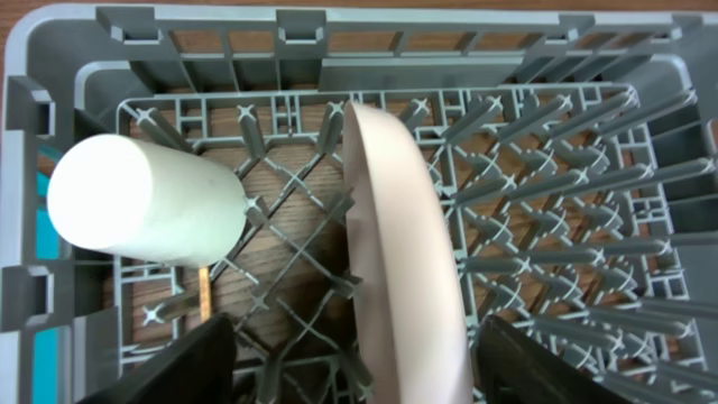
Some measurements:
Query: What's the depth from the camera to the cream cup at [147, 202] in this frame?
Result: 173 mm
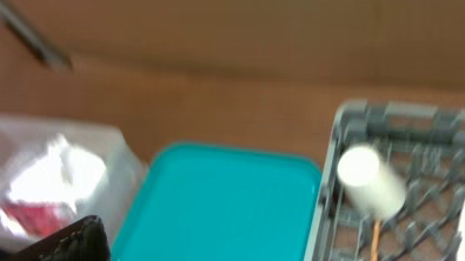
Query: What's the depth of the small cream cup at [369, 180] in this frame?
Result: 472 mm
